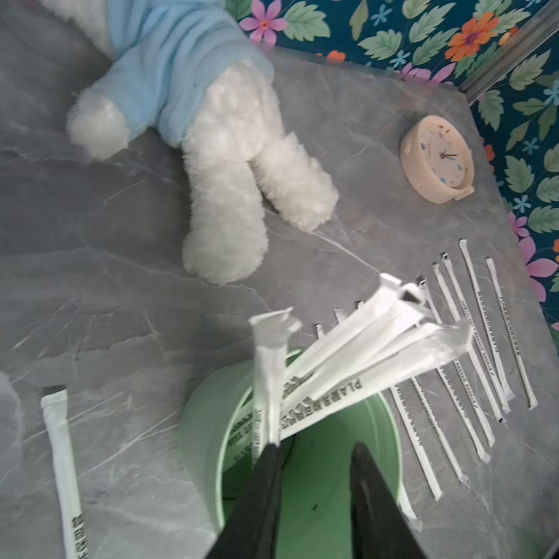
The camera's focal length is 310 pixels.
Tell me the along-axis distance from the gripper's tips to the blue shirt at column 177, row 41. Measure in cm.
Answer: About 22.5cm, forward only.
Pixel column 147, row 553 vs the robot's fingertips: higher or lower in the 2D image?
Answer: In the 2D image, pixel column 147, row 553 appears lower than the robot's fingertips.
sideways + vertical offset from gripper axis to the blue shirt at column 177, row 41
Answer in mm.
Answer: The gripper should go 107mm left and 133mm up.
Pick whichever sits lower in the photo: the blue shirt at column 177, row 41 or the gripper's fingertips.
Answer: In the photo, the gripper's fingertips appear lower than the blue shirt at column 177, row 41.
